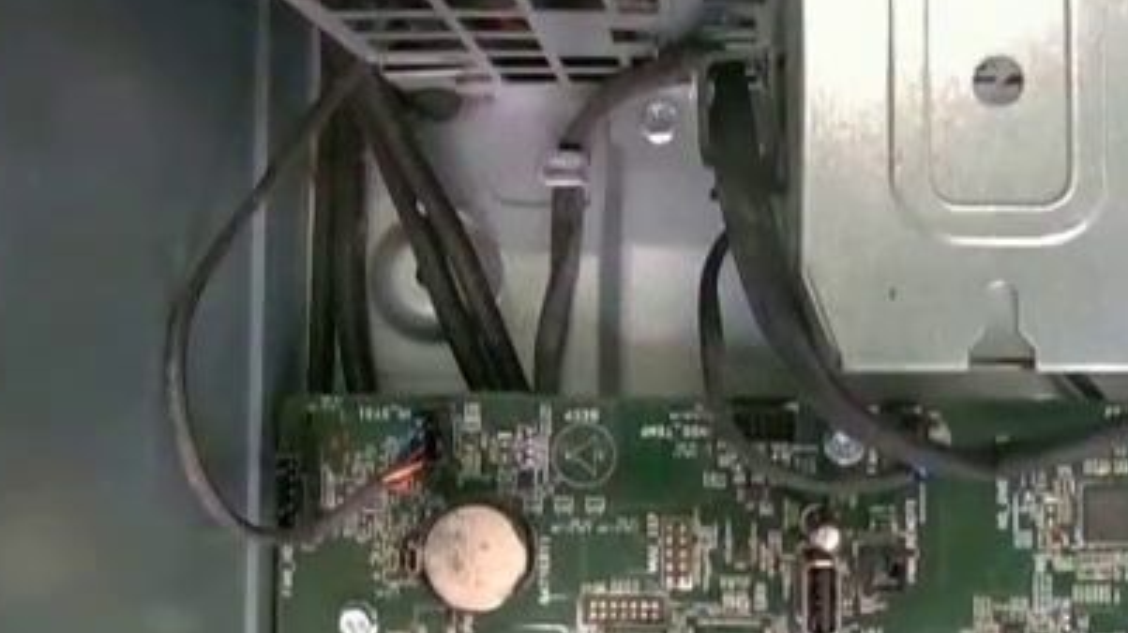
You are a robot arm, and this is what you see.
Q: Which border of the frame, right or left, lies furthest from the silver drive cage?
A: Left
Q: To tow the silver drive cage further from the centre of the photo, which side of it should the rope be tied to, right or left?
A: Right
Q: Scanning upward from the bottom edge of the image, which of the coin battery at (476,555) or the silver drive cage do you hit last?
A: The silver drive cage
